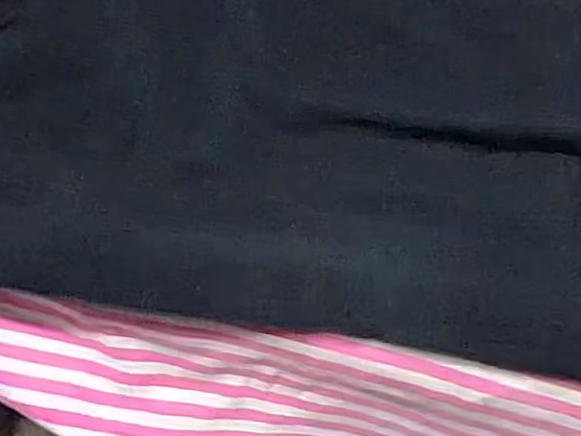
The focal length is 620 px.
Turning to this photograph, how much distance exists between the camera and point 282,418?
1.496 feet

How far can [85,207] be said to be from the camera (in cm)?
44.6

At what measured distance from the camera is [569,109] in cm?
40.5

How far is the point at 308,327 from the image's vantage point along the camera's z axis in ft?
1.387

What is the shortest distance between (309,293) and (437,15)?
0.220 metres

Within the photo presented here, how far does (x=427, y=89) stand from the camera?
1.392 feet

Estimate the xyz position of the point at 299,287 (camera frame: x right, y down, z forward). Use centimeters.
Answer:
(0.6, 4.5, 42.4)

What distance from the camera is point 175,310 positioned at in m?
0.444

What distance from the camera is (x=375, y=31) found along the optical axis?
438 millimetres

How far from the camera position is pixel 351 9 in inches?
17.40

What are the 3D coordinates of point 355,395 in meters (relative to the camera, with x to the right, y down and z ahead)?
(0.044, 0.116, 0.430)

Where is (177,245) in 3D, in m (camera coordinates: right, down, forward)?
(-0.080, 0.017, 0.442)

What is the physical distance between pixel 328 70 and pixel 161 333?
0.221 meters

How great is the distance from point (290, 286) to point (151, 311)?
0.103 meters

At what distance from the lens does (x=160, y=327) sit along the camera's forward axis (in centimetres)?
45.0
